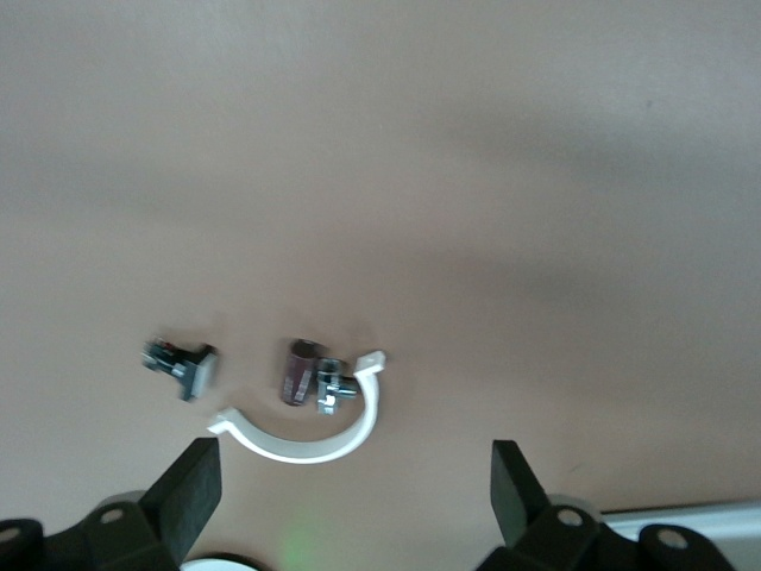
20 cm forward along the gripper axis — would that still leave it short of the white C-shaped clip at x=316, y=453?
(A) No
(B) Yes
B
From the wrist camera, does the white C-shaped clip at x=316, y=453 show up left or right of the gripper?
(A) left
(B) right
A
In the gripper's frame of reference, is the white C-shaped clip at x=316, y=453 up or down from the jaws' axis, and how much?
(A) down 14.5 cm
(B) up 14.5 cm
A
